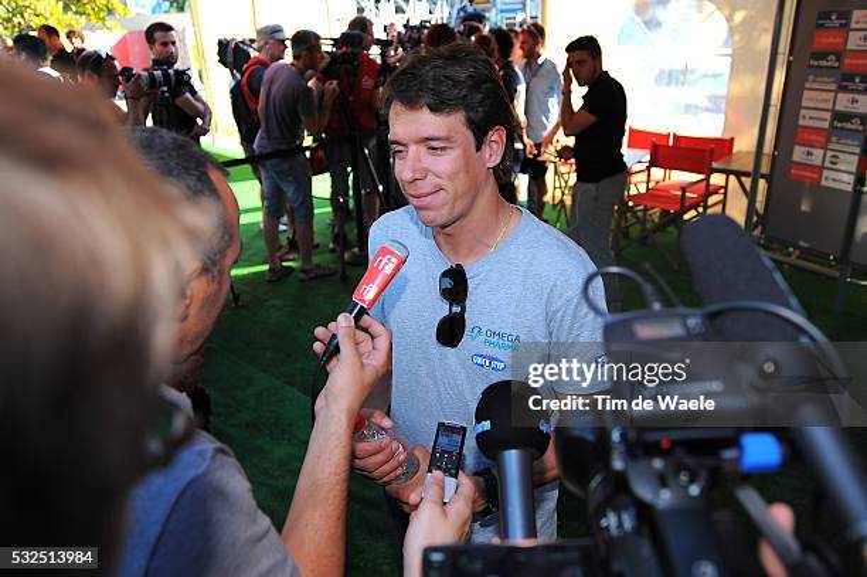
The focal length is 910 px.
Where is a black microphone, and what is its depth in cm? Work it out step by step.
Pixel: (512, 451)
Edge pixels: (506, 382), (520, 538)
Apparent span = sqrt((520 - 506)^2 + (538 - 382)^2) = 157 px
Actual span ≈ 17.5 cm
Depth = focal length * actual span / apparent span = 910 * 17.5 / 157 = 101.4 cm
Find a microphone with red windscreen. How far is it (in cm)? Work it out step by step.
Pixel: (370, 288)
Edge pixels: (320, 366), (400, 243)
Apparent span = sqrt((400 - 320)^2 + (366 - 243)^2) = 147 px
Actual span ≈ 18.8 cm
Depth = focal length * actual span / apparent span = 910 * 18.8 / 147 = 116.4 cm
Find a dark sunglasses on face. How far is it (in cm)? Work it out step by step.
Pixel: (452, 298)
Edge pixels: (449, 348), (456, 264)
Apparent span = sqrt((456 - 449)^2 + (348 - 264)^2) = 84 px
Actual span ≈ 11.2 cm
Depth = focal length * actual span / apparent span = 910 * 11.2 / 84 = 121.3 cm
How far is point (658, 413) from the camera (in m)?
0.857
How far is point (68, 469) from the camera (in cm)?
75.2
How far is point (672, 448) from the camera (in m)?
0.815
